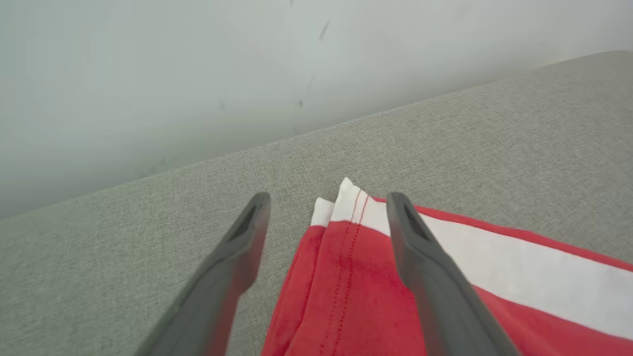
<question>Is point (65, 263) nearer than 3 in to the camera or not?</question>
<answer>no</answer>
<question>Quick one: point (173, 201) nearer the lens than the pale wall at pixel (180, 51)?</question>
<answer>yes</answer>
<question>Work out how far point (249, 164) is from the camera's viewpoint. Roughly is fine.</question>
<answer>8 in</answer>
